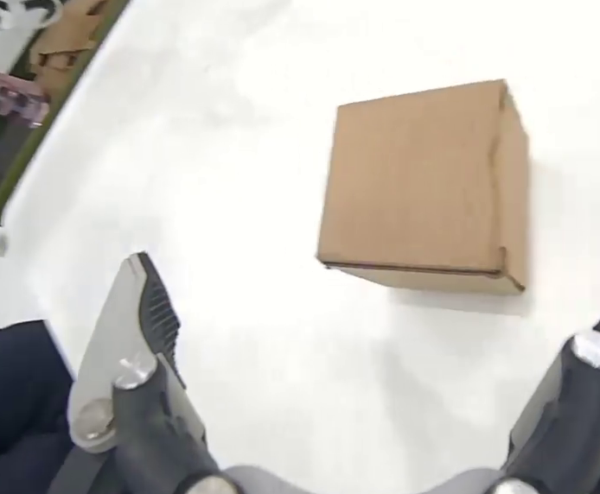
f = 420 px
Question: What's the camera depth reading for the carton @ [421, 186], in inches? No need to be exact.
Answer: Approx. 7 inches

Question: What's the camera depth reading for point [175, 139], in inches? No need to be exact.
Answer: Approx. 16 inches

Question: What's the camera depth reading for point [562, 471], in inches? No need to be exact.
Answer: Approx. 2 inches

